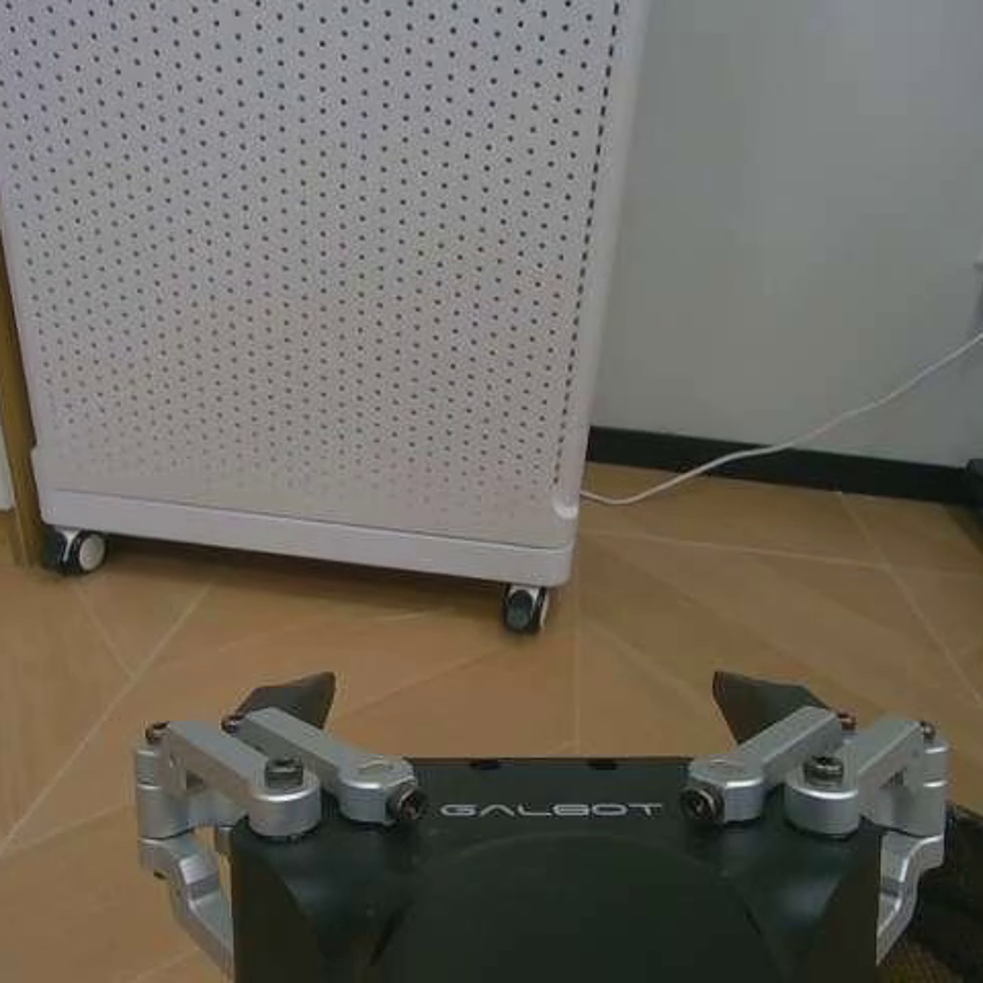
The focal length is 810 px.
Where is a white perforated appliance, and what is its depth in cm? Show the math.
Pixel: (310, 226)
Opposite edges: (17, 313), (601, 313)
Span in the image = 601 - 17 = 584 px
Actual span ≈ 54.2 cm
Distance from the camera = focal length × actual span / span in the image = 810 × 54.2 / 584 = 75.2 cm
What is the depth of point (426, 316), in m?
0.71
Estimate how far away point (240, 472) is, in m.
0.80
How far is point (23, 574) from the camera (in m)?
0.86
